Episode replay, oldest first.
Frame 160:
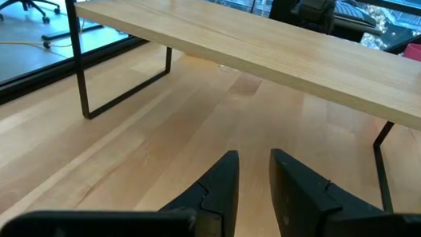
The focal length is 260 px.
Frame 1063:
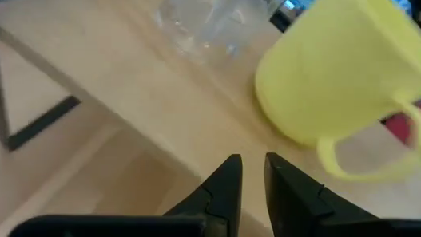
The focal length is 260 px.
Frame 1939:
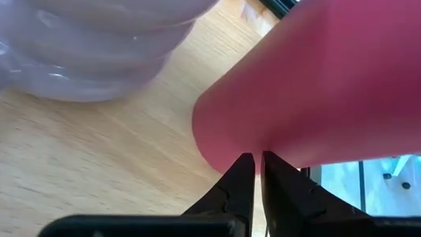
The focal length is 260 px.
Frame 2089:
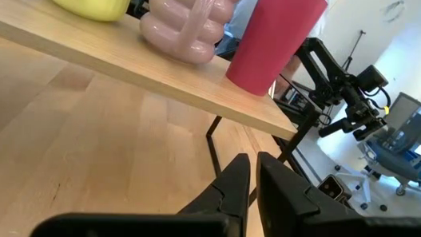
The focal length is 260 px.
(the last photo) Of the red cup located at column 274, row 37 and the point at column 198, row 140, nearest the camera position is the red cup located at column 274, row 37.
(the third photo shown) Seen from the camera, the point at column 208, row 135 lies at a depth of 0.138 meters.
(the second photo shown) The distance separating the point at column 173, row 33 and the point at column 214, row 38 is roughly 0.032 meters.
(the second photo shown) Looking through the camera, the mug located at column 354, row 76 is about 0.127 meters away.
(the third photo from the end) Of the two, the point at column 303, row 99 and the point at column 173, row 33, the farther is the point at column 173, row 33.
